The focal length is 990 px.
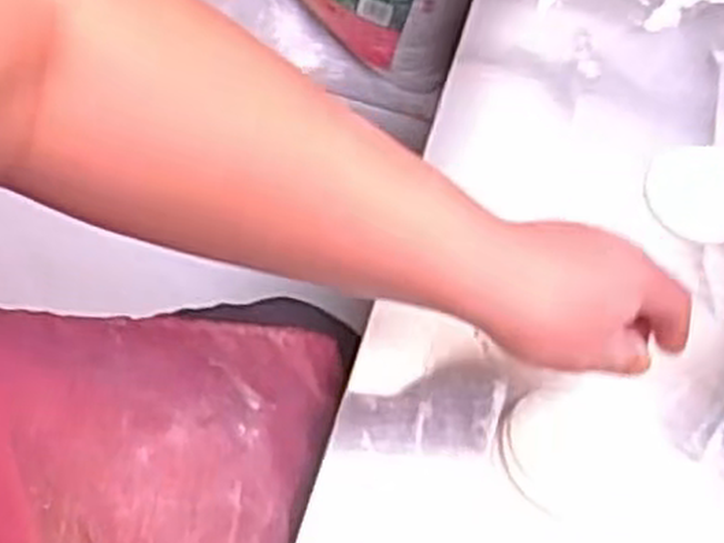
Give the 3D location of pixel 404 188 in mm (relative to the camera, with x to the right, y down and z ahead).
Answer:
(17, -34, 411)

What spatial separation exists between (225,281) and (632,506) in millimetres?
351

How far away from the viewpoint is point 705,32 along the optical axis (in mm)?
730

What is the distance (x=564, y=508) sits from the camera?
57.9cm

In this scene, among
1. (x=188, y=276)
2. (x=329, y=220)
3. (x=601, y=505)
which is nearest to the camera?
(x=329, y=220)

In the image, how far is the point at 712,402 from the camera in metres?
0.62

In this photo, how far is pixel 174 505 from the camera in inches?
19.61

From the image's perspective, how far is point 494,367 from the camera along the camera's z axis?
61.1 cm

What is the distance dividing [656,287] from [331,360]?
27.5 cm

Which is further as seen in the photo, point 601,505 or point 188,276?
point 188,276

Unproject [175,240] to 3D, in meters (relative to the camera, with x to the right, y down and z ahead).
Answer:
(-0.078, -0.013, 0.409)

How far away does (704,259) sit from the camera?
2.169 ft

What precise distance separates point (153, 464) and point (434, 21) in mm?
1064

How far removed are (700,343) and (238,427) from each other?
0.30 m

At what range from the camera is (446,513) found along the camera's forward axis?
579mm

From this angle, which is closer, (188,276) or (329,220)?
(329,220)

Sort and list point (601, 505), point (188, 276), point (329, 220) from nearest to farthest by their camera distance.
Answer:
point (329, 220) < point (601, 505) < point (188, 276)

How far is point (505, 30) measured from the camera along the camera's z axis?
2.337 feet

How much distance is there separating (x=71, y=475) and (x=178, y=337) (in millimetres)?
141

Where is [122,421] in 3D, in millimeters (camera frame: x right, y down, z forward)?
(-123, 77, 497)

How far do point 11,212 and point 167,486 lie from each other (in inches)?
13.26

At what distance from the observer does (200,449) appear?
0.53 metres
